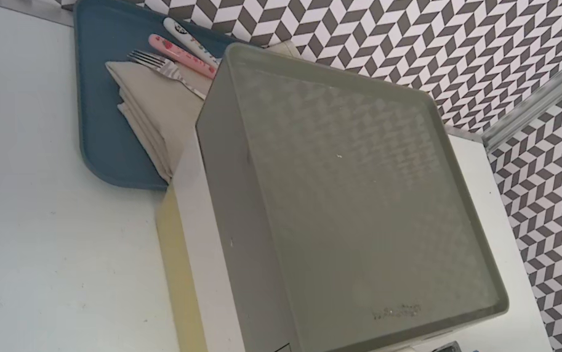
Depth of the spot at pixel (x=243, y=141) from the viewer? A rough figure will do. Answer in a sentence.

The spot at pixel (x=243, y=141) has a depth from the camera of 27 centimetres.

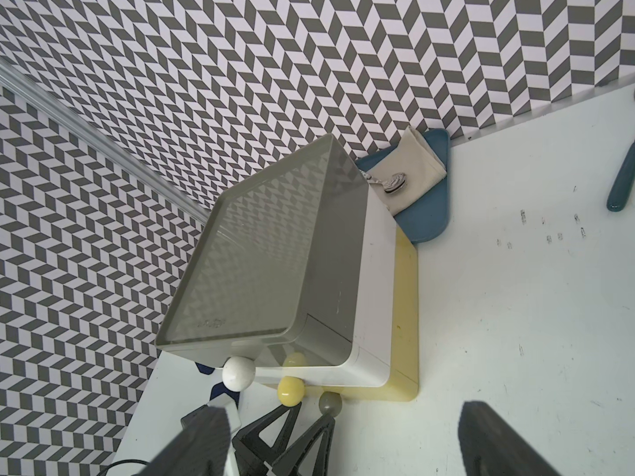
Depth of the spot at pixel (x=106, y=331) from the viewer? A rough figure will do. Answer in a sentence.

The spot at pixel (x=106, y=331) has a depth from the camera of 69 centimetres.

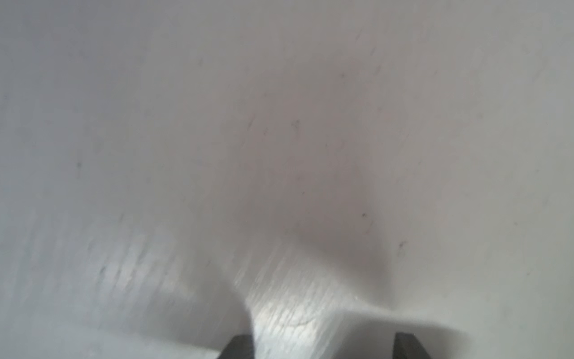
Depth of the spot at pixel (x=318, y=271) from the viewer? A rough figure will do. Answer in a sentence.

The spot at pixel (x=318, y=271) has a depth from the camera of 9 centimetres.

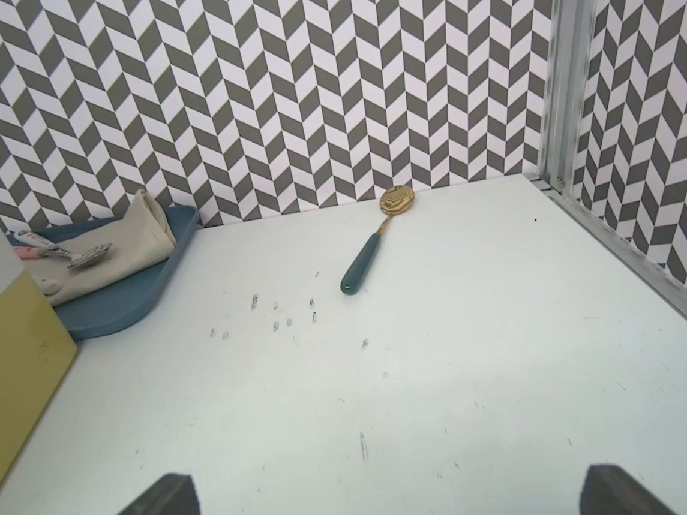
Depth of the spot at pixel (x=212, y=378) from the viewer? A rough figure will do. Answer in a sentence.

The spot at pixel (x=212, y=378) has a depth from the camera of 29 centimetres.

